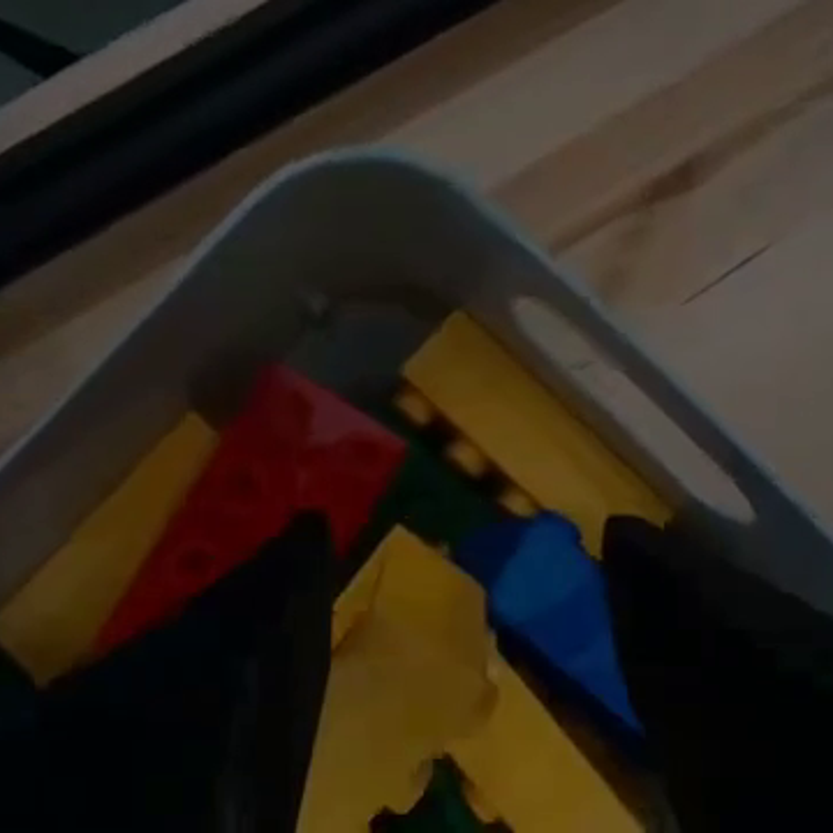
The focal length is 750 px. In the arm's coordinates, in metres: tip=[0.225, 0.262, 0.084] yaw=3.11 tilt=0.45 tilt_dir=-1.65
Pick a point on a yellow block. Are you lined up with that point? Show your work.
Yellow block: at (406, 672)
Going straight down, the gripper lands at: (460, 541)
Offset right in the picture: about -0.010 m
Offset up in the picture: about -0.021 m
Picture right, in the arm's axes = (cos(yaw), sin(yaw)) = (cos(3.11), sin(3.11)) = (-1.000, 0.032)
Picture up, in the arm's axes = (-sin(yaw), cos(yaw)) = (-0.032, -1.000)
Move = offset right * picture right + offset up * picture up = -0.010 * (-1.000, 0.032) + (-0.021) * (-0.032, -1.000) = (0.011, 0.021) m
New position = tip + move = (0.225, 0.262) + (0.011, 0.021) = (0.236, 0.283) m
Length of the move = sqrt(0.011^2 + 0.021^2) = 0.024 m
Lined up (within 0.02 m)? 0.024 >= 0.02, so no
